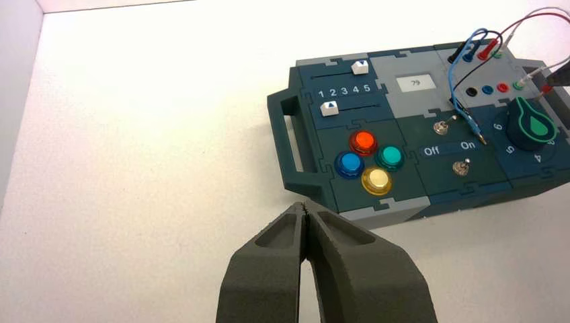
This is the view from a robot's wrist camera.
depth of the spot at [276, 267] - 7.7cm
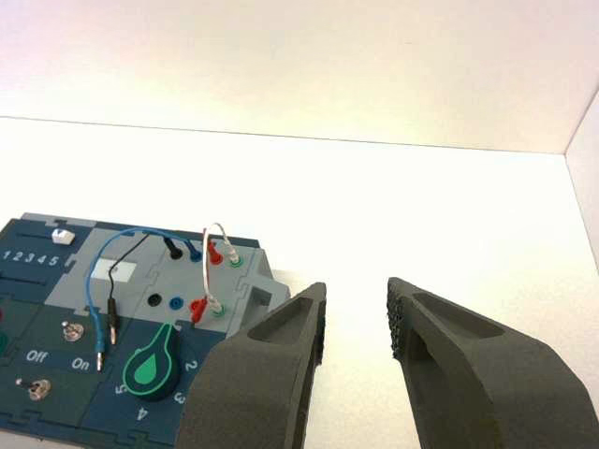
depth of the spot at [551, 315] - 44.2cm
